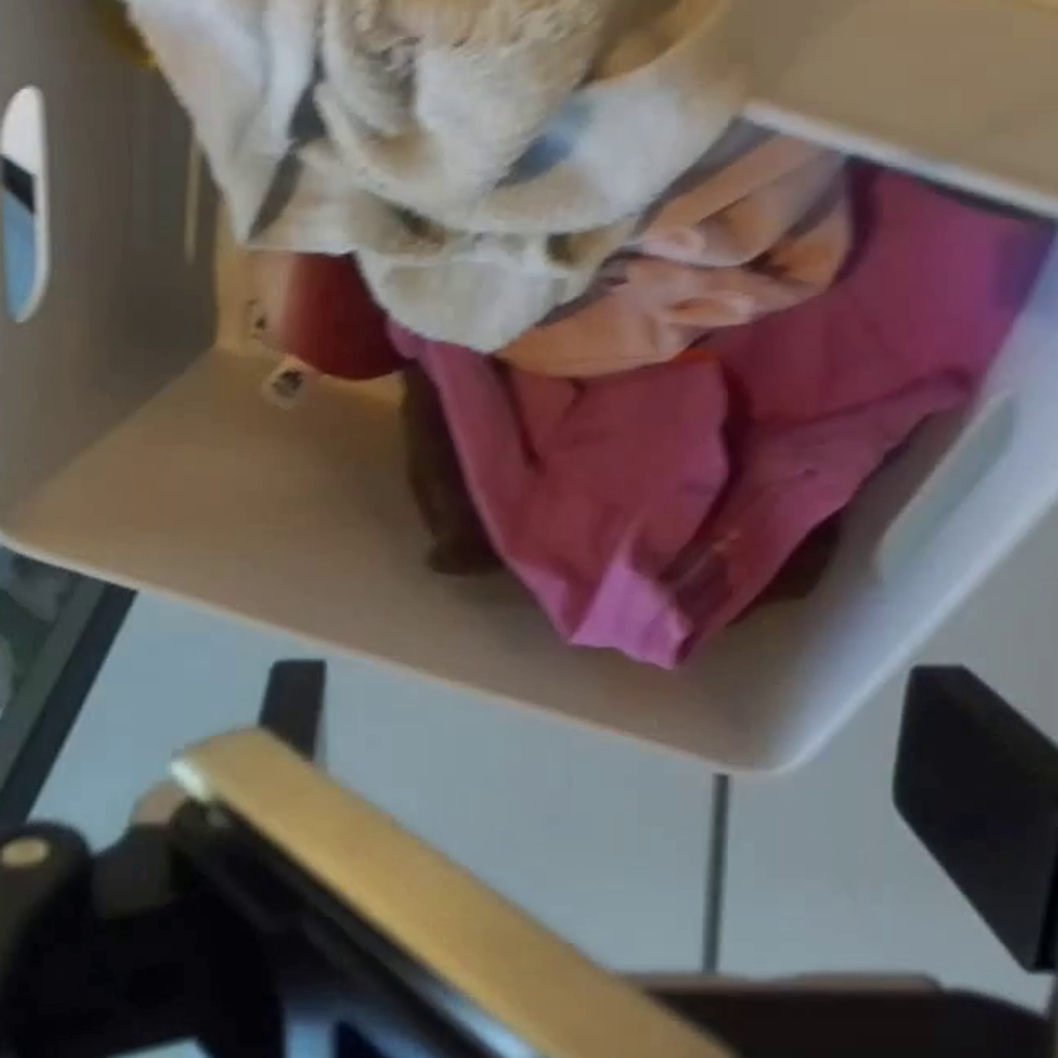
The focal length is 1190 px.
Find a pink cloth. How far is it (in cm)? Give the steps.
Position in the image: (654, 474)
Opposite edges: (480, 515), (1007, 333)
Span in the image = sqrt((1007 - 480)**2 + (515 - 333)**2) = 558 px
Physical span ~ 20.3 cm
Distance = focal length * physical span / span in the image = 1190 * 20.3 / 558 = 43.3 cm
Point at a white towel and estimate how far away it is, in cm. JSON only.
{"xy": [452, 107], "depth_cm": 33.2}
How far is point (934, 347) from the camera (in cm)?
41.2
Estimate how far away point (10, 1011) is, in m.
0.086
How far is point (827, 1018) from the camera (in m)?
0.091
